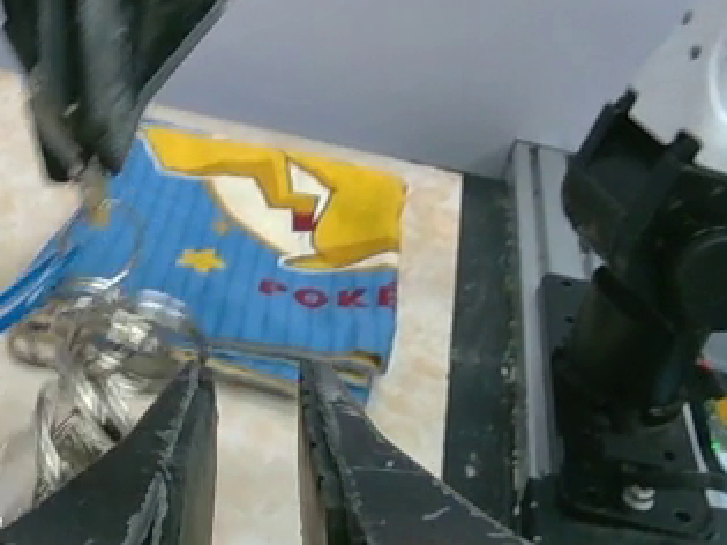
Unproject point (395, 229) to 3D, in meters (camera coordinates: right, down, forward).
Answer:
(0.018, -0.026, 0.549)

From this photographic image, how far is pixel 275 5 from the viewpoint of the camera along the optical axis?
720 millimetres

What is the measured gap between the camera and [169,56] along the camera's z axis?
0.192 metres

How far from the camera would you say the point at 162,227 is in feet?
1.716

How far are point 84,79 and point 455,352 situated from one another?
40.5 cm

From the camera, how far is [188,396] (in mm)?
123

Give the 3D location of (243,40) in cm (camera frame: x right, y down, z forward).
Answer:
(-10.0, -19.2, 73.7)

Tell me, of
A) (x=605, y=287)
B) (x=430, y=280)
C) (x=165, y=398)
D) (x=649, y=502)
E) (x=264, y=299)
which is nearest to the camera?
(x=165, y=398)

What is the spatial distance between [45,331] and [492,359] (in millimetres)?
254

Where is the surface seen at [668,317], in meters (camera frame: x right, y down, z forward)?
(0.134, 0.020, 0.420)

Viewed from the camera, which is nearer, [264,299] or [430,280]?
[264,299]

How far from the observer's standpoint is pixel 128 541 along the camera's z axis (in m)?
0.075

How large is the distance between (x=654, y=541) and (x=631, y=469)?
0.033 metres

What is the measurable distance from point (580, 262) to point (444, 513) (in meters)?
0.556

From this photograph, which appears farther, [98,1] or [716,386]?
[716,386]

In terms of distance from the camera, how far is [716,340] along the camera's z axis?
553 mm

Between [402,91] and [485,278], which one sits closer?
[485,278]

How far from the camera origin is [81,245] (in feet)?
1.560

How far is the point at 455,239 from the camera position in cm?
61.6

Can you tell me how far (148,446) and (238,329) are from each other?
1.142 feet

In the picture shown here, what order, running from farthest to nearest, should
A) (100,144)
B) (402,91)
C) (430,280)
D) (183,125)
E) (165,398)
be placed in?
(402,91), (183,125), (430,280), (100,144), (165,398)

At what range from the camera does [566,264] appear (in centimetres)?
61.3

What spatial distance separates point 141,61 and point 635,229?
273mm
